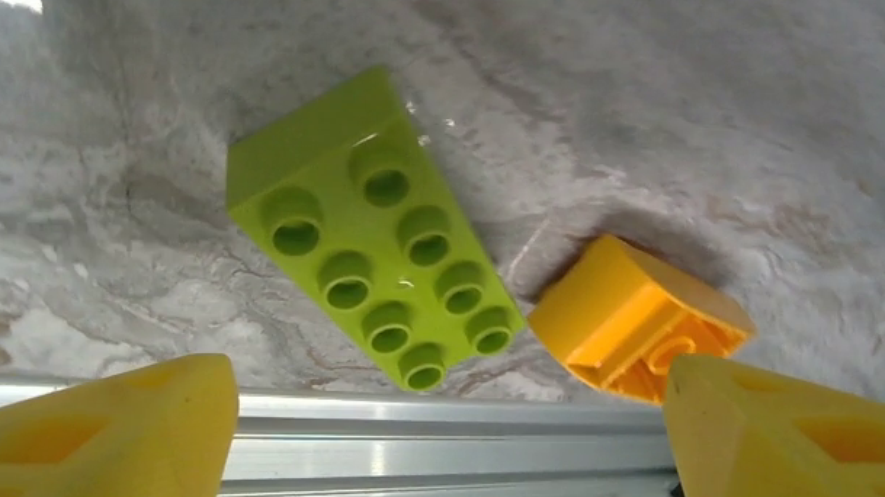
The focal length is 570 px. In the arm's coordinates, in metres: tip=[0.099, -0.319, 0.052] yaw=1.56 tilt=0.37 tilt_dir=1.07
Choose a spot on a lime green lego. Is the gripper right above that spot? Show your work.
Lime green lego: pixel (336, 191)
Going straight down, the gripper lands at: (415, 298)
Gap right in the picture ~ -0.012 m
Gap up in the picture ~ 0.027 m
Picture right, in the arm's axes = (cos(yaw), sin(yaw)) = (cos(1.56), sin(1.56)) = (0.011, 1.000)
Picture up, in the arm's axes = (-sin(yaw), cos(yaw)) = (-1.000, 0.011)
Move = gap right * picture right + gap up * picture up = -0.012 * (0.011, 1.000) + 0.027 * (-1.000, 0.011) = (-0.027, -0.012) m
New position = tip + move = (0.099, -0.319) + (-0.027, -0.012) = (0.072, -0.331) m
Length of the move = sqrt((-0.027)**2 + (-0.012)**2) = 0.030 m
Lined up (within 0.02 m)? 0.030 >= 0.02, so no
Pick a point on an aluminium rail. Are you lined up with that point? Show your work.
Aluminium rail: pixel (313, 454)
Going straight down, the gripper lands at: (415, 298)
Gap right in the picture ~ -0.028 m
Gap up in the picture ~ -0.082 m
Picture right, in the arm's axes = (cos(yaw), sin(yaw)) = (cos(1.56), sin(1.56)) = (0.011, 1.000)
Picture up, in the arm's axes = (-sin(yaw), cos(yaw)) = (-1.000, 0.011)
Move = gap right * picture right + gap up * picture up = -0.028 * (0.011, 1.000) + (-0.082) * (-1.000, 0.011) = (0.082, -0.029) m
New position = tip + move = (0.099, -0.319) + (0.082, -0.029) = (0.181, -0.348) m
Length of the move = sqrt(0.082**2 + (-0.029)**2) = 0.087 m
Lined up (within 0.02 m)? 0.087 >= 0.02, so no
